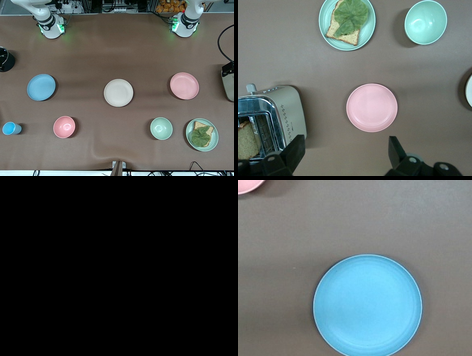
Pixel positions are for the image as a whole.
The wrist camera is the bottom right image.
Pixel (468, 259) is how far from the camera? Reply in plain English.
The depth of pixel (468, 259) is 576 millimetres.
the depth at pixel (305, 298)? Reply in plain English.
The distance from the camera to pixel (305, 298) is 600 millimetres.
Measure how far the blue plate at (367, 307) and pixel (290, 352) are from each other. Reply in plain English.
From the blue plate at (367, 307) to pixel (290, 352) it is 177 millimetres.
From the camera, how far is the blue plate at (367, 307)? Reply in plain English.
The photo places the blue plate at (367, 307) at a depth of 594 millimetres.
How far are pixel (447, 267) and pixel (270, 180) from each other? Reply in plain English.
As the crow flies, pixel (447, 267) to pixel (270, 180) is 357 millimetres.
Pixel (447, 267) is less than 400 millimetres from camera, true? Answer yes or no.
no
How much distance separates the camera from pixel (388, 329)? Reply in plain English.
Looking through the camera, pixel (388, 329) is about 597 millimetres away.
